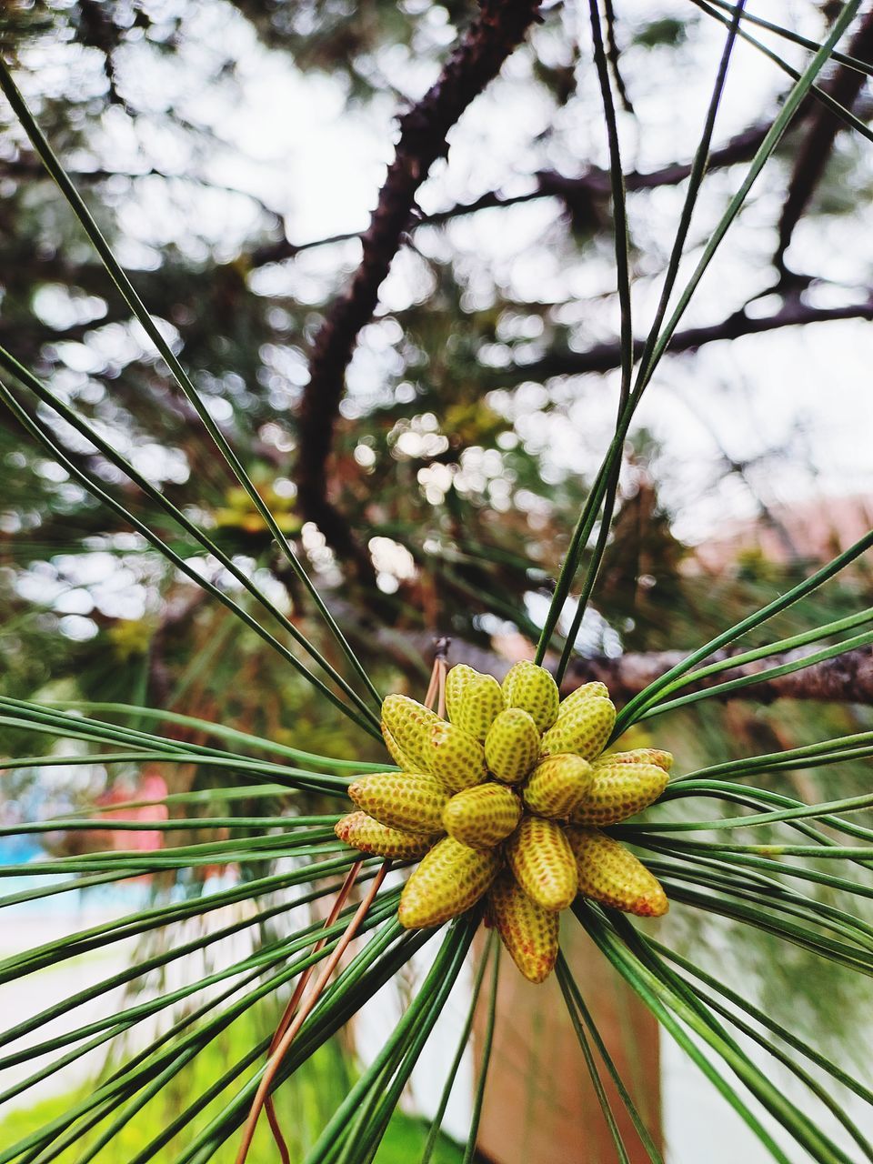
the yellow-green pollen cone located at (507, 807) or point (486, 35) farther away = point (486, 35)
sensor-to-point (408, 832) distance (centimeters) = 13.7
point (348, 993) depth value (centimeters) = 13.7
